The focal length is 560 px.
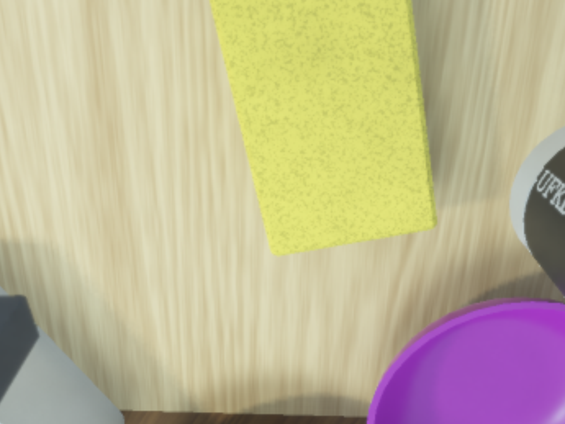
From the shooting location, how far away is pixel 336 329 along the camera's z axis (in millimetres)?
257

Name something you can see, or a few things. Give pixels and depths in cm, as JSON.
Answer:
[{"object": "bowl", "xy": [506, 416], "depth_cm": 26.8}, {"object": "tray", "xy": [27, 421], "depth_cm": 23.1}, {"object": "sponge", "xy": [329, 102], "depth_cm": 18.5}]

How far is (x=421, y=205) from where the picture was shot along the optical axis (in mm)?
198

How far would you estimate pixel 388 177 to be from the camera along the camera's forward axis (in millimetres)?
194

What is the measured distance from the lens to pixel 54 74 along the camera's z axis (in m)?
0.216

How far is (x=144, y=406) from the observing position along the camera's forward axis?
278mm

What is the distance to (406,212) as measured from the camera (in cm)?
19.9

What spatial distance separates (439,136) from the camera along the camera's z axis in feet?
0.718
